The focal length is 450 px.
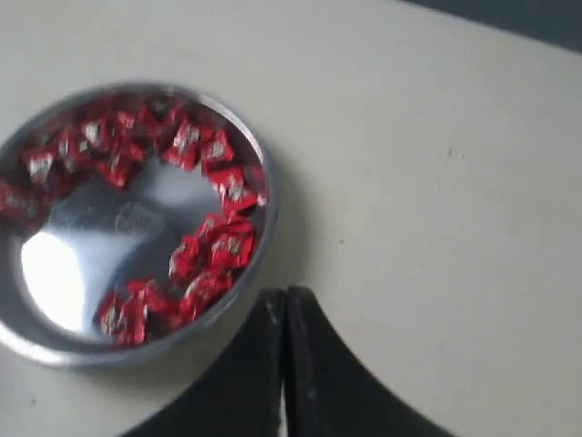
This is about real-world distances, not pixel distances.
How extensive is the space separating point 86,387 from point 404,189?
0.983ft

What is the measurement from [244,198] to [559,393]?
27.8 cm

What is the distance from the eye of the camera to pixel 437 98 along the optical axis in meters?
0.462

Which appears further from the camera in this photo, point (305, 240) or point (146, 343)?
point (305, 240)

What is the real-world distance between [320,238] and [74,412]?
0.720ft

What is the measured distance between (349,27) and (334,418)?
1.645 ft

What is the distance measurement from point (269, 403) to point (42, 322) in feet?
1.055

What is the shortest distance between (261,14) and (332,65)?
0.106 m

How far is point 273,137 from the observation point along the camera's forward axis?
0.431 metres

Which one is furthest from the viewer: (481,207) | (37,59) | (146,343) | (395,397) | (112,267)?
(37,59)

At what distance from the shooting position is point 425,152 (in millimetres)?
432

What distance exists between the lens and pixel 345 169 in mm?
420

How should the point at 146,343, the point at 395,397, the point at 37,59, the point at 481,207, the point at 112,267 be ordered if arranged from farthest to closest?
the point at 37,59 > the point at 481,207 > the point at 112,267 > the point at 146,343 > the point at 395,397

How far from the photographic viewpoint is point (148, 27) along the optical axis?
1.583 ft

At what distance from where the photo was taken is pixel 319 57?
479mm

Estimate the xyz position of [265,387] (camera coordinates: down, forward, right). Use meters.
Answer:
(0.027, 0.073, -0.004)

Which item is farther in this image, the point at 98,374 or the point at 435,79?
the point at 435,79

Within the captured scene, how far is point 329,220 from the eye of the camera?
39.6 cm

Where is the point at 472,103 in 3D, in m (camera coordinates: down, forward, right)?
(-0.118, 0.461, 0.186)

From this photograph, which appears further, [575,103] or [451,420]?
[575,103]

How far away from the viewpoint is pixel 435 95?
46.3 centimetres

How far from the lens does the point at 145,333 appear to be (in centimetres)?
32.8

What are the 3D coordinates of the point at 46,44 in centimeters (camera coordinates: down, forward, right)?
(-18.0, 46.4, -25.3)
